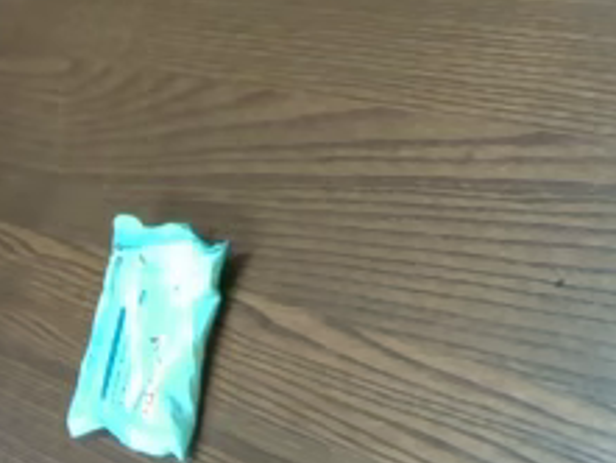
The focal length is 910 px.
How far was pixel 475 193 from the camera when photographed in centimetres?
46.0

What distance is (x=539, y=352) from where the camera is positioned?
42.0cm

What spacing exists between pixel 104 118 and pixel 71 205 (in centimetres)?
6.1

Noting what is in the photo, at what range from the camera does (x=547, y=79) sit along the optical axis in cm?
45.4

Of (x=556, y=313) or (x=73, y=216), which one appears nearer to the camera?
(x=556, y=313)

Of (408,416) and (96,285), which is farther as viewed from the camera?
(96,285)

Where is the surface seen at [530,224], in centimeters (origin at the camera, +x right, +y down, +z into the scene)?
(11.0, -0.4, 43.8)

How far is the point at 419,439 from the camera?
0.441m

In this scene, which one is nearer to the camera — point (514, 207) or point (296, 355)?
point (514, 207)

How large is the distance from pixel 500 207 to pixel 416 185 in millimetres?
50

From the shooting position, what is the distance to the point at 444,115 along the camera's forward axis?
0.481 m

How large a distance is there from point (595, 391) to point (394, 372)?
3.99 inches

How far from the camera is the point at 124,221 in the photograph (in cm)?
55.4

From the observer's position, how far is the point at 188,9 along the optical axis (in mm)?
610

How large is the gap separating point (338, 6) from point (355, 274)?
0.556ft

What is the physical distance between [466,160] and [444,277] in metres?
0.063

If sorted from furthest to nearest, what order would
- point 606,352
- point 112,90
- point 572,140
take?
1. point 112,90
2. point 572,140
3. point 606,352

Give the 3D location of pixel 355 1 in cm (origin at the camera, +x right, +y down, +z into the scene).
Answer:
(2.9, -13.9, 53.5)

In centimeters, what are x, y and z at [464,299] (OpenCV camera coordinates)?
(7.8, 3.3, 44.7)

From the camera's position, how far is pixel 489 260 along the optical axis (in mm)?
445

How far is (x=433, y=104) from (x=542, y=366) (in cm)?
15.4

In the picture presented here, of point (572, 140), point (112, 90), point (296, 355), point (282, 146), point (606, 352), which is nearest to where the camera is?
point (606, 352)

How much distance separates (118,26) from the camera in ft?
2.110
